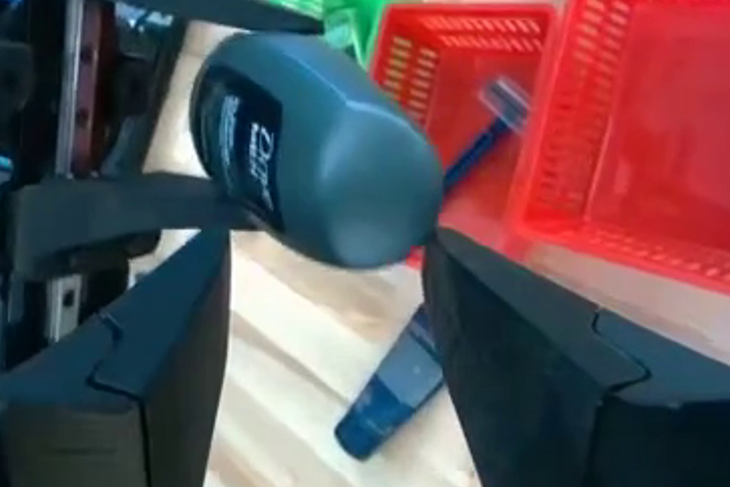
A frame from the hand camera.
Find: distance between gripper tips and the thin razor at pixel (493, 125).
31.6 cm

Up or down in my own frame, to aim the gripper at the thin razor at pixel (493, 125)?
down

